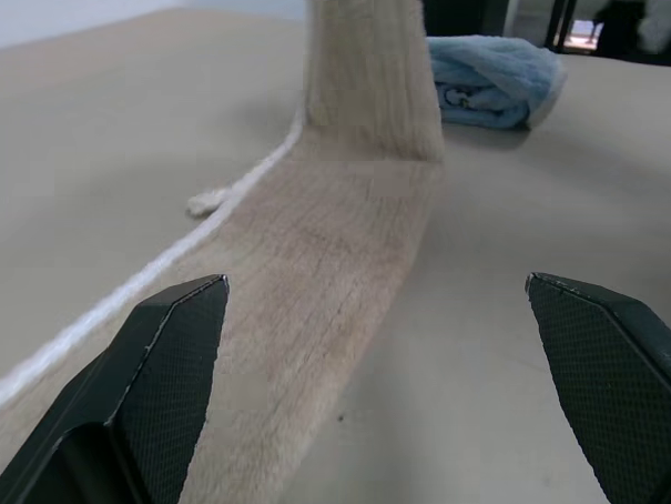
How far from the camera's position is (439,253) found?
0.213 meters

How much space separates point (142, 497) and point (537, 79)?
355 mm

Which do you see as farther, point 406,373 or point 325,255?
point 325,255

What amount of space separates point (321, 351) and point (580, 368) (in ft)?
0.323

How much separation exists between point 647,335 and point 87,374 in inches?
3.34

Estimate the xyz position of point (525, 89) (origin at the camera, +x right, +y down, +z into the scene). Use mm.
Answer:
(141, -121, 322)

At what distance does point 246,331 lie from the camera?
17.1cm

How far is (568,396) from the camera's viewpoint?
8.6cm

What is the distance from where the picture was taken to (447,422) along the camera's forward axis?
0.477 feet

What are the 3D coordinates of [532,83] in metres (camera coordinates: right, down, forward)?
(0.146, -0.125, 0.320)

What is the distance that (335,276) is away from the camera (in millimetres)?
195

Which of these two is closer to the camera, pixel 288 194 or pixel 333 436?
pixel 333 436

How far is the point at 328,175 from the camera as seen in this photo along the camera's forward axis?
0.874 feet

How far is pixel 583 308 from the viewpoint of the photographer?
8.0 centimetres

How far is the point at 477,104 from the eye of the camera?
0.344 m

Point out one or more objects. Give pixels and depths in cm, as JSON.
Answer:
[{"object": "light-blue cloth", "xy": [494, 81], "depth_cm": 33.1}]

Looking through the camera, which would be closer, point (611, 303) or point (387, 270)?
point (611, 303)

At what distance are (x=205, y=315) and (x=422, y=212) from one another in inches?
6.64
